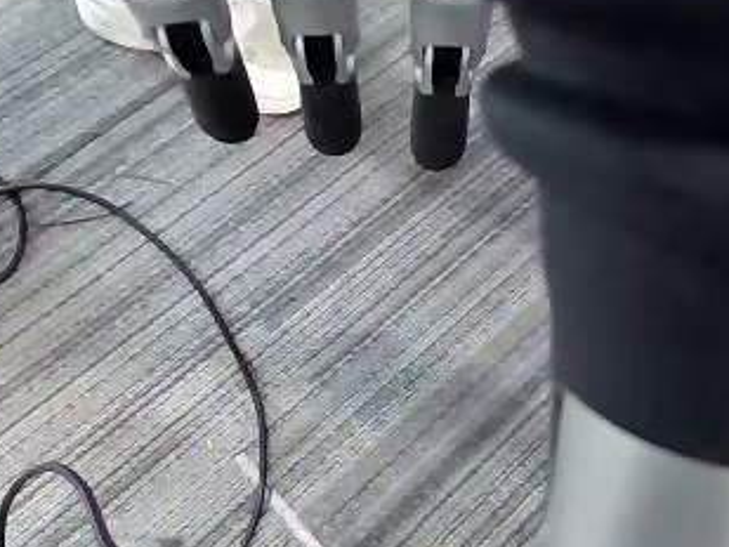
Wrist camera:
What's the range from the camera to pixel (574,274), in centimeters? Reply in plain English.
Pixel (574,274) appears at a camera distance of 8.4 cm.
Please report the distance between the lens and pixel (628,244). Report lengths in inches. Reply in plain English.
The depth of pixel (628,244) is 3.0 in.
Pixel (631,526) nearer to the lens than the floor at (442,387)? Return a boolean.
true
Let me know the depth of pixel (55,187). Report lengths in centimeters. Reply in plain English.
The camera sees pixel (55,187) at a depth of 65.4 cm.
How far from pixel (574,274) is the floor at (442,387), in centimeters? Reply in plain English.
From the floor at (442,387) to pixel (574,274) it is 45.9 cm.
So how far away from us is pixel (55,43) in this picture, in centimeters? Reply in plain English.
The range from the camera to pixel (55,43) is 72.5 cm.
